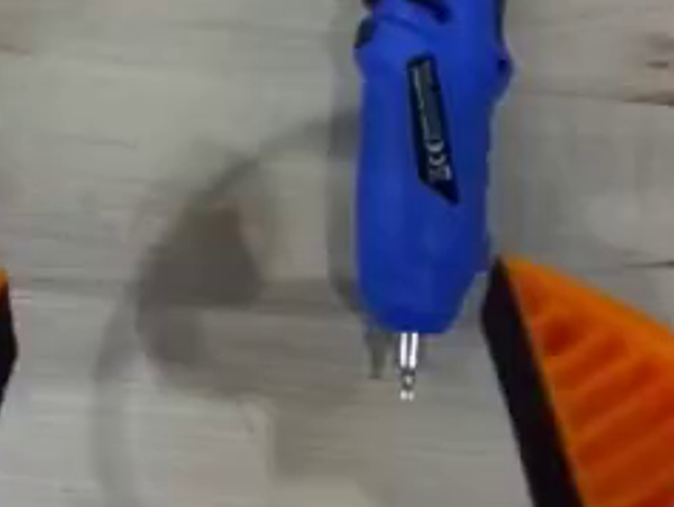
1. 90 cm — is the spot at pixel [652, 49] closer than that to the camera? Reply YES or NO.
YES.
2. Distance, the spot at pixel [416, 89] to the blue screwdriver seen at [425, 55] in centimeters?
1.2 cm.
3. Give me the range from the camera to the spot at pixel [217, 78]. Measure in centimeters.
39.7 cm.
4. Estimate the camera's range to the blue screwdriver seen at [425, 55]. Measure in centimeters.
35.9 cm.
5. I'd like the distance from the camera to the spot at pixel [32, 237]. Measure in centimeters.
39.5 cm.
6. How far is the spot at pixel [348, 289] to the spot at pixel [217, 78] in centimeters?
9.6 cm.
7. In three-dimensional space, how far apart are the spot at pixel [248, 294] and the spot at pixel [32, 237] in centimeters?
8.7 cm.
8. please estimate depth for the spot at pixel [248, 294]
Measure in centimeters.
40.2 cm.
